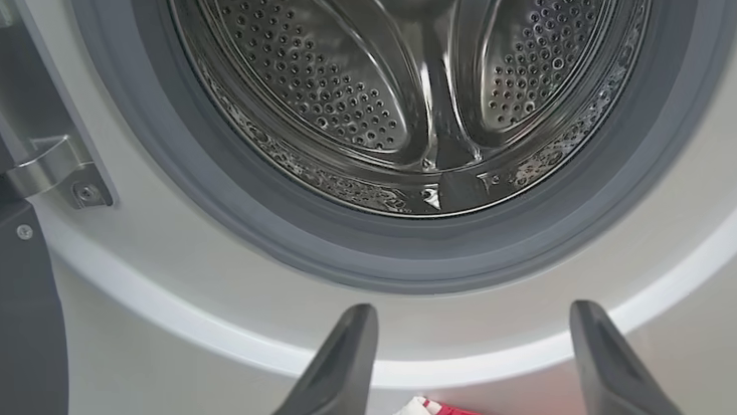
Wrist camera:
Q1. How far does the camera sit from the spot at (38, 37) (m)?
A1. about 0.27m

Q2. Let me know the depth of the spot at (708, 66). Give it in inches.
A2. about 10in

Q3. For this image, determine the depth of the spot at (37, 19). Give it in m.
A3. about 0.27m

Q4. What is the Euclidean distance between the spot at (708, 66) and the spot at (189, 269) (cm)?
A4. about 33cm

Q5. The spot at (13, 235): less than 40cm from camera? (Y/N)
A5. Y

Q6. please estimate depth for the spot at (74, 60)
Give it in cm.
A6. about 28cm

